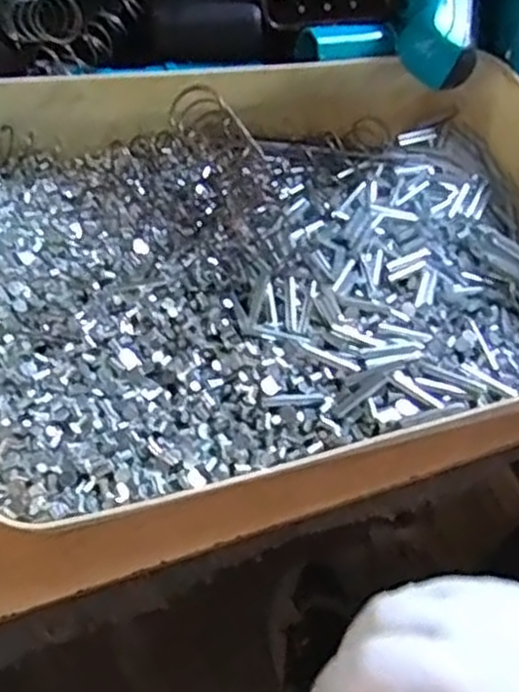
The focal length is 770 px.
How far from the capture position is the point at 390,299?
370mm

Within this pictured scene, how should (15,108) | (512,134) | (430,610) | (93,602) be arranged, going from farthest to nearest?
(512,134)
(15,108)
(93,602)
(430,610)

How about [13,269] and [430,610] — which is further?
[13,269]

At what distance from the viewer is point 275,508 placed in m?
0.350

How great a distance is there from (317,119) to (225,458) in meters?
0.230

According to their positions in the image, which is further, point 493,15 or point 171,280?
point 493,15

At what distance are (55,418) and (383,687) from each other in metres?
0.160

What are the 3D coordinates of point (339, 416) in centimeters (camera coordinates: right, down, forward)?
(3.4, 3.0, 33.5)

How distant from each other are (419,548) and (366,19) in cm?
66.6

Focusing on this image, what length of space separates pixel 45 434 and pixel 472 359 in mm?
195

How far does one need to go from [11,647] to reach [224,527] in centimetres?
10.0

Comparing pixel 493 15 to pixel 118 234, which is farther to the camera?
pixel 493 15

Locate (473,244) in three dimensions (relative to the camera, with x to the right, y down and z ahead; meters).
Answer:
(0.119, -0.057, 0.427)

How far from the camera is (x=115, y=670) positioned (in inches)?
31.38

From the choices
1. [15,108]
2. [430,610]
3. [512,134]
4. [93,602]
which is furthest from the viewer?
[512,134]

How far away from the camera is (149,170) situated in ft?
1.348

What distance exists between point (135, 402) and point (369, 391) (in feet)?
0.335

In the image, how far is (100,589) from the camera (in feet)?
1.087

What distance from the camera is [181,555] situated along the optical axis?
0.340m

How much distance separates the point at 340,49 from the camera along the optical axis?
433mm

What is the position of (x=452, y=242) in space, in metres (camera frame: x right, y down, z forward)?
(0.107, -0.059, 0.428)

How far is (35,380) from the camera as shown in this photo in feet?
1.068

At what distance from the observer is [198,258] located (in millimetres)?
376
